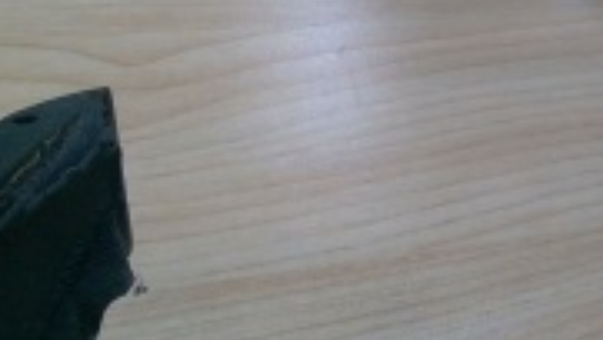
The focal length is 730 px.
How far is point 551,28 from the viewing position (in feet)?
0.73

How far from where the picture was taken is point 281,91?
0.637ft

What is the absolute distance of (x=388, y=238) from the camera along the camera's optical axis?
0.529 ft

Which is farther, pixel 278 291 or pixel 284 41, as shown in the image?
pixel 284 41

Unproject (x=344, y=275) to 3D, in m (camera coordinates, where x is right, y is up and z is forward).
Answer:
(0.010, -0.022, 0.154)

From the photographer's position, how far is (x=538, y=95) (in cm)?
19.8

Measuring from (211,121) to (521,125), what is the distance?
0.08 meters

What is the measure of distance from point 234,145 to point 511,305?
0.246 feet

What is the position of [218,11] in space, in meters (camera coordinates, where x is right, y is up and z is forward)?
(-0.024, 0.048, 0.219)

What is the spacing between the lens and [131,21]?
213 mm

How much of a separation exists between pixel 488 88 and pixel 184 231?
9.4cm

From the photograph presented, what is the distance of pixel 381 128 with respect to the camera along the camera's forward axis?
186 mm

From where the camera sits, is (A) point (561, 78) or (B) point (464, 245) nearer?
(B) point (464, 245)

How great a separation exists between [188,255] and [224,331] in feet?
0.07

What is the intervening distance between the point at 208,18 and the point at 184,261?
88 mm

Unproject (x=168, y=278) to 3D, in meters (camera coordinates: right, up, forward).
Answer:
(-0.026, -0.021, 0.153)

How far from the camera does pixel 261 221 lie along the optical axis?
0.16 m

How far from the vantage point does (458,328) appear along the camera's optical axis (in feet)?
0.48

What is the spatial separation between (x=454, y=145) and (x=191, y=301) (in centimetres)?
7.6

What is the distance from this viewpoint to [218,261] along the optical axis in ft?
0.51
